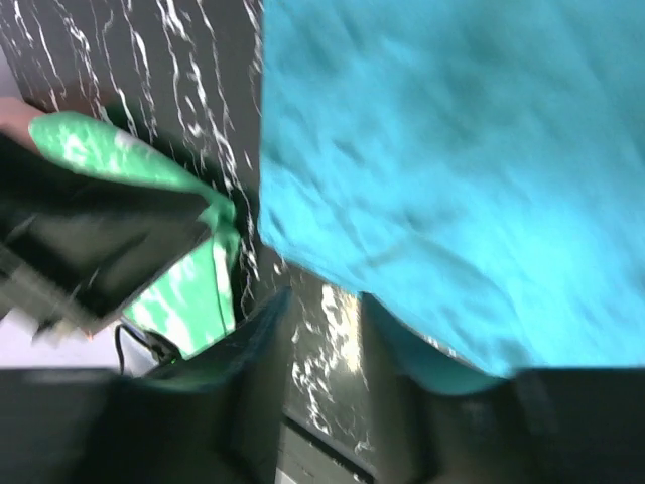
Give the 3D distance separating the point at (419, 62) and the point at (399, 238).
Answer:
Measured in 3D, the distance from the point at (419, 62) to the point at (399, 238) is 9.7 centimetres.
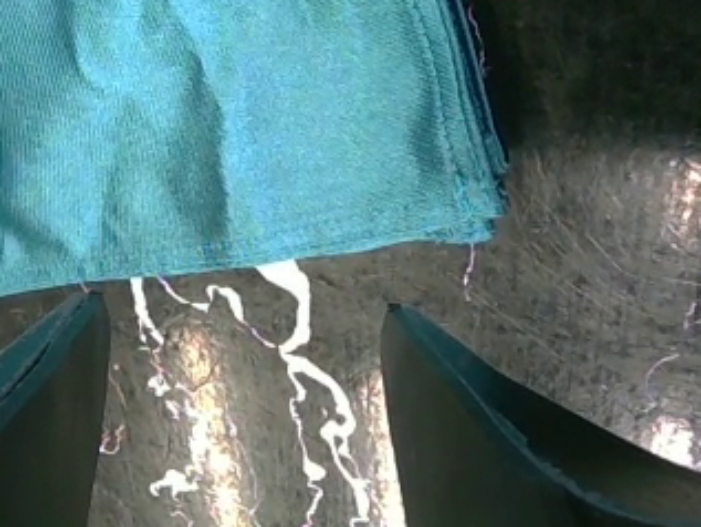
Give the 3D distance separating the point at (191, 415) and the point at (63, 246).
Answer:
Measured in 3D, the distance from the point at (191, 415) to the point at (63, 246) is 6.6 centimetres.
